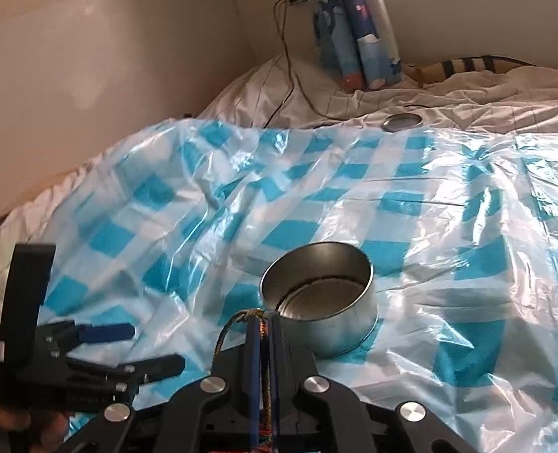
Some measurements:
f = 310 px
Work out which of point (462,276) and point (292,381) is closer to the camera. -> Point (292,381)
Work out which of point (518,252) and point (99,39) is closer to the camera. -> Point (518,252)
Work out which of point (175,143) and point (283,151) is closer to the camera. -> Point (175,143)
Checking: how far is point (302,416) from my camera right now? Roughly is fine. -> Approx. 0.07 metres
Please determine how far apart point (283,151) and point (175,143) are. Roughly is fine. -> Approx. 0.26 metres
